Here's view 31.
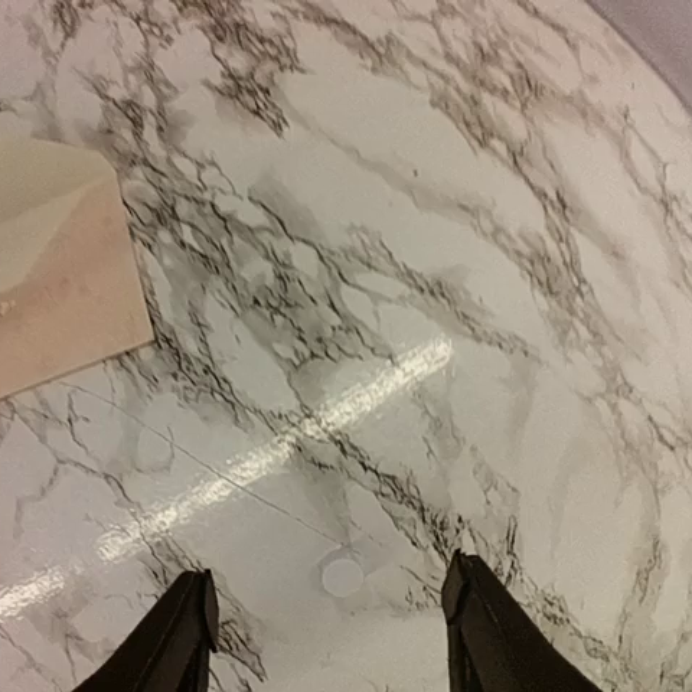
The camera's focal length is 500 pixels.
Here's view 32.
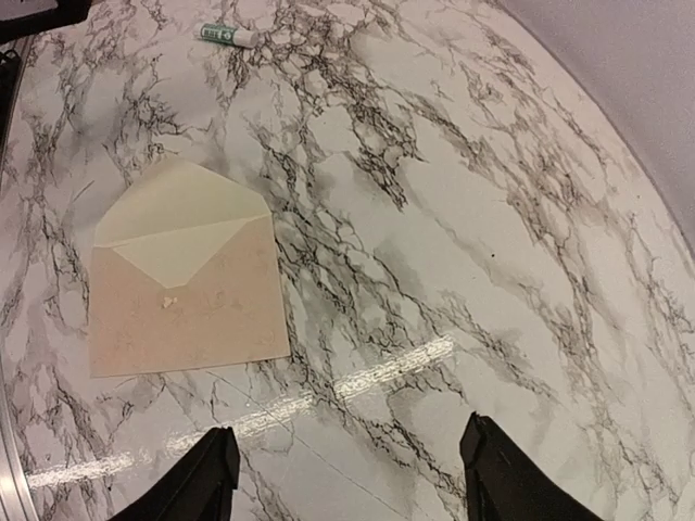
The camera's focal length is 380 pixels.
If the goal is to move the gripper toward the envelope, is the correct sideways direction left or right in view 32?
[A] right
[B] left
[B]
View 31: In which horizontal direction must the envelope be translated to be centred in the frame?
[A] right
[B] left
[A]
